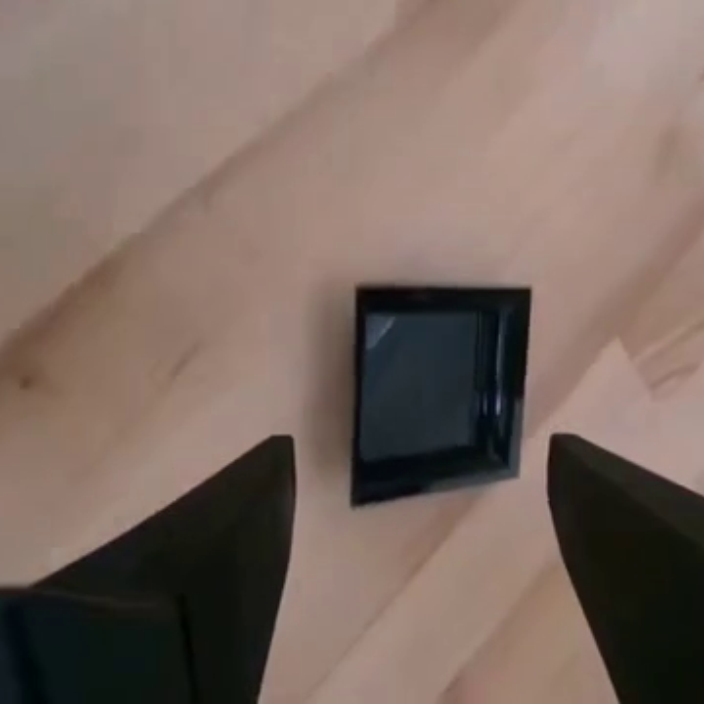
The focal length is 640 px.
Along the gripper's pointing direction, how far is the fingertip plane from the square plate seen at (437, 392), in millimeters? Around 86 millimeters to go.
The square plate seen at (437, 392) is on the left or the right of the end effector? I'd say right.
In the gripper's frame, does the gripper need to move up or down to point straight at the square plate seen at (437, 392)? It's down.
